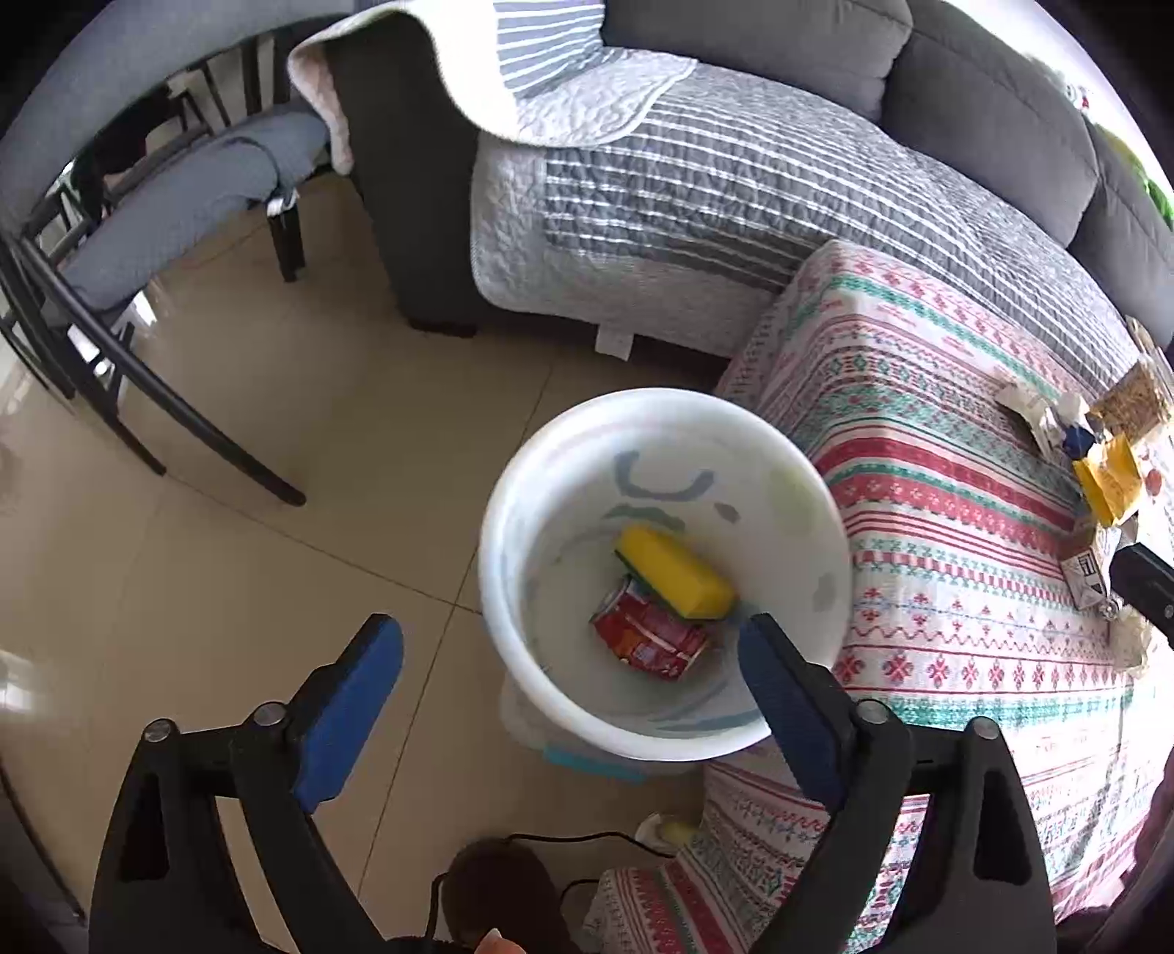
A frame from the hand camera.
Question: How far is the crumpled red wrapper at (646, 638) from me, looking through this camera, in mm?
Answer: 340 millimeters.

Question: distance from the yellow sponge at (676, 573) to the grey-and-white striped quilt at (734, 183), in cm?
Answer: 37.9 centimeters.

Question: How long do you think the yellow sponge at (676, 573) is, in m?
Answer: 0.110 meters.

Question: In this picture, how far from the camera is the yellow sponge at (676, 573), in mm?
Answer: 330 millimeters.

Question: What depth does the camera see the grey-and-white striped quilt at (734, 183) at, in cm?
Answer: 35.1 centimeters.

